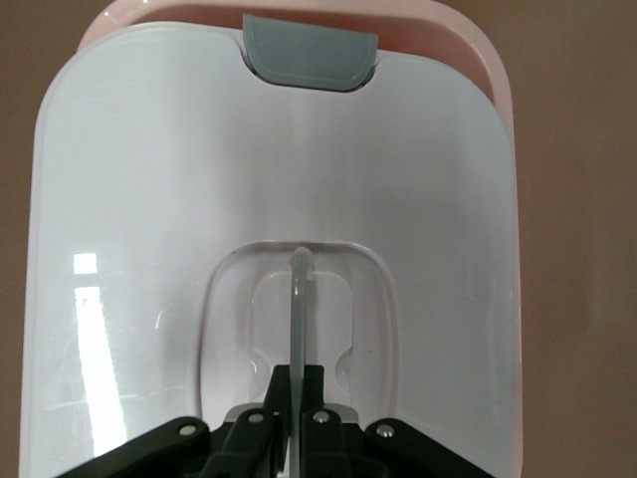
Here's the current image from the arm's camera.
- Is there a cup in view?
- No, there is no cup in view.
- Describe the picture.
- A black gripper is at the upright handle of a glossy white lid with a grey latch, which sits on a pink container on a brown surface.
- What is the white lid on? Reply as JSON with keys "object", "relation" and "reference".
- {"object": "white lid", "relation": "on", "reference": "pink container"}
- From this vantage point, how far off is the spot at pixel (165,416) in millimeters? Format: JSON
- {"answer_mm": 178}
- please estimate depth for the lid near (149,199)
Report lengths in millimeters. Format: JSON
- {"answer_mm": 183}
